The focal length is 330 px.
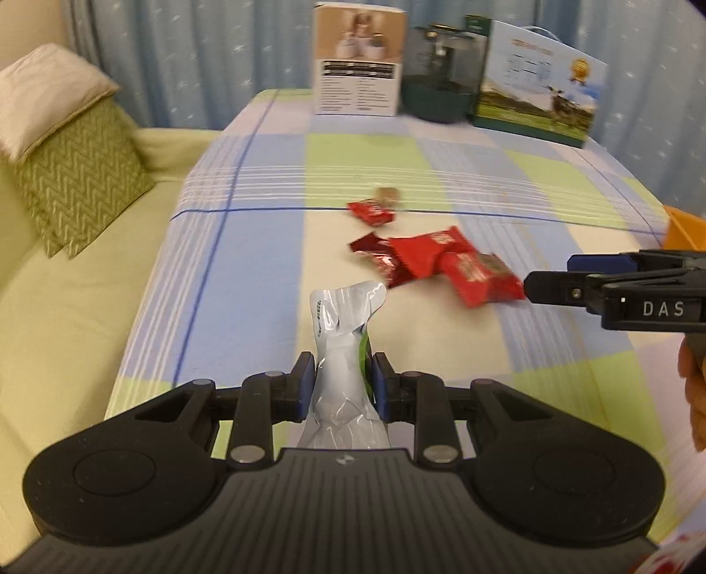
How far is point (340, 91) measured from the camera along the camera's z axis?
0.45 metres

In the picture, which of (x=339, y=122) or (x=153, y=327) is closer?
(x=153, y=327)

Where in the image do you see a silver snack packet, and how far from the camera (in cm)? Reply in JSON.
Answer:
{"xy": [342, 336], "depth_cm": 14.7}

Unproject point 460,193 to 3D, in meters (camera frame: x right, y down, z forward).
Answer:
(0.128, -0.094, 0.339)

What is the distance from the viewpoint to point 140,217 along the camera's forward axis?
2.652ft

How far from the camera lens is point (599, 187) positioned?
40.3cm

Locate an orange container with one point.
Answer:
(684,230)

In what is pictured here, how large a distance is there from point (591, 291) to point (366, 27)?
45.5 centimetres

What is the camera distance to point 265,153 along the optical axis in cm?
37.4

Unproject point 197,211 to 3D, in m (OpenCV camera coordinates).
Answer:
(-0.144, -0.066, 0.297)

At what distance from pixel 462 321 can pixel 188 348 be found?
0.19 metres

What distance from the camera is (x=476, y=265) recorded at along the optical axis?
0.735ft

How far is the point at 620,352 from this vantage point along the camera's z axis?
0.674 ft

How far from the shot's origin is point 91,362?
0.51 meters

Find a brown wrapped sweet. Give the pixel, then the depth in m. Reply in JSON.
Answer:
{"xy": [387, 194], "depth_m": 0.312}

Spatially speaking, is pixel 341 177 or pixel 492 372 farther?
pixel 341 177

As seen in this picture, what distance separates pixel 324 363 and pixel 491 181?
13.13 inches

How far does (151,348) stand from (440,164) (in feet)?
1.20

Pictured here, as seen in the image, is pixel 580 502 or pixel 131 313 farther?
pixel 131 313

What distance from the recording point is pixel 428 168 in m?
0.37
